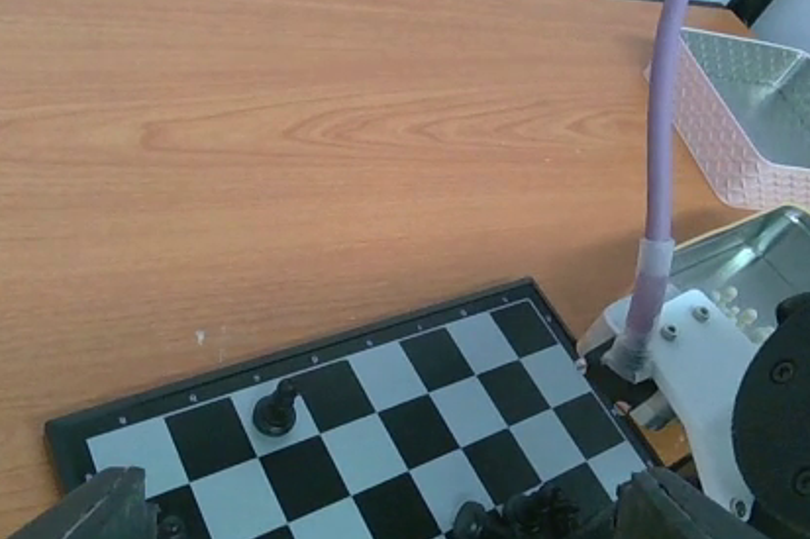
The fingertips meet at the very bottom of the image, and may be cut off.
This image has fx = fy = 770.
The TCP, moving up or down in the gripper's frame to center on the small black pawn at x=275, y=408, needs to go 5.4 in down.
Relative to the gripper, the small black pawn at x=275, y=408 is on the left.
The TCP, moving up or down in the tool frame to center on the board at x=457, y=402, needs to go 6.5 in down.
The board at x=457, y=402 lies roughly 11.8 in from the fingertips.
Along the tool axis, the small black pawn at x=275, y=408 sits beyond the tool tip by 8.0 in.
